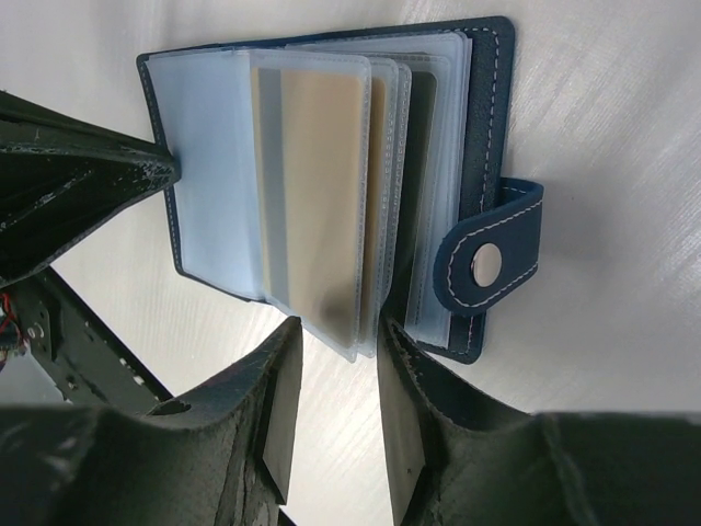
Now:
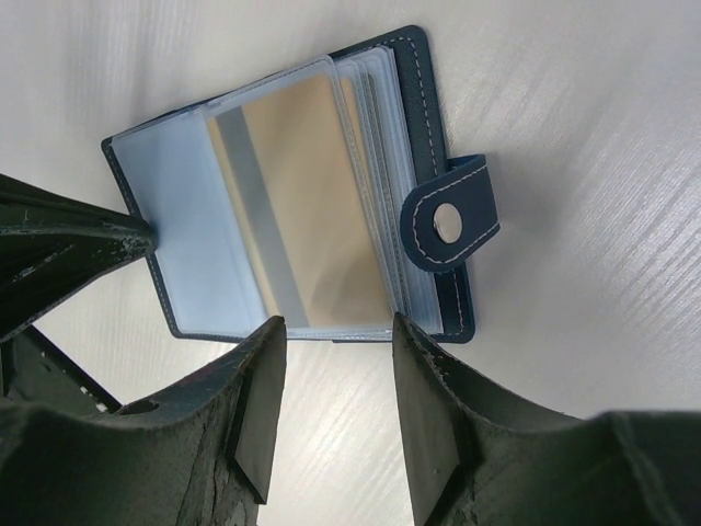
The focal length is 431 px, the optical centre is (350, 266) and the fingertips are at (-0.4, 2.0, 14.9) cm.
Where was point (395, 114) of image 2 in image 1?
[454, 116]
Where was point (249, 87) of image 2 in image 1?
[289, 52]
